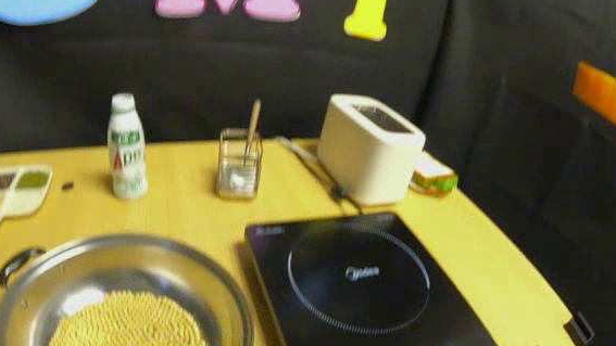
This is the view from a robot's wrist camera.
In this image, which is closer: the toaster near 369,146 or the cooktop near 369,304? That's the cooktop.
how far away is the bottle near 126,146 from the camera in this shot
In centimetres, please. Close to 50.6 centimetres.
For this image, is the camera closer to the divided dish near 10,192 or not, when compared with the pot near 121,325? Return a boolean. False
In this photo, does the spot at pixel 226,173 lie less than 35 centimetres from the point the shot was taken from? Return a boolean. False
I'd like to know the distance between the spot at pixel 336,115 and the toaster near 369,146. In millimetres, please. Around 136 millimetres.
